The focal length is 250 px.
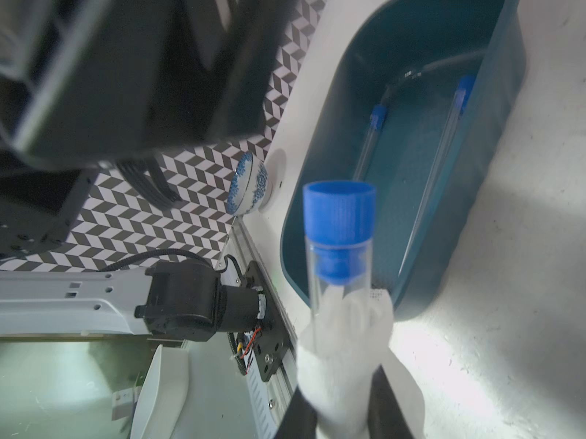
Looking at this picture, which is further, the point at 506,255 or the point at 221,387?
the point at 221,387

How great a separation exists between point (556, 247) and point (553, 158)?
0.052 meters

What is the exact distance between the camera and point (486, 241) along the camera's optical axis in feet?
0.488

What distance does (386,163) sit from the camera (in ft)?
0.793

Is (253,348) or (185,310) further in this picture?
(253,348)

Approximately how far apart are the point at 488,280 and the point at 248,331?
12.44 inches

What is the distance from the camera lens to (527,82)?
15.4 centimetres

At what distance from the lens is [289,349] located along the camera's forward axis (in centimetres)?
30.1

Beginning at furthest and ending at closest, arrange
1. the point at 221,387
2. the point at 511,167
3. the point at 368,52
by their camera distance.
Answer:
1. the point at 221,387
2. the point at 368,52
3. the point at 511,167

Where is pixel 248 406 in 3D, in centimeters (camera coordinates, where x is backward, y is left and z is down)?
(-34.6, 6.1, 24.5)

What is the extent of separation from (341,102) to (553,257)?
19.8cm

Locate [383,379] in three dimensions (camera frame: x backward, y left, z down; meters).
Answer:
(-0.068, -0.027, 0.044)

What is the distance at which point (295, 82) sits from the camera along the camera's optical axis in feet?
1.778

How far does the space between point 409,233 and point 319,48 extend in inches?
16.81

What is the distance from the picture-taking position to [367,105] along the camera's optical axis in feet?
0.821

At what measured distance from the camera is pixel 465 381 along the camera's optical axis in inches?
5.43

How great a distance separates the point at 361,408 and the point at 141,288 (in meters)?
0.299

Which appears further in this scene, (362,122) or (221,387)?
(221,387)

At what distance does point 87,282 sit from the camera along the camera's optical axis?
0.291 metres

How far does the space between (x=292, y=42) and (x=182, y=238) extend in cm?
46.5

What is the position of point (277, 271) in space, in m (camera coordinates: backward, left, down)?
(-0.373, 0.020, 0.074)

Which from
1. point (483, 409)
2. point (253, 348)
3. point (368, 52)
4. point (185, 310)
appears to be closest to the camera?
point (483, 409)

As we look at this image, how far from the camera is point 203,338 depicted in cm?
32.7
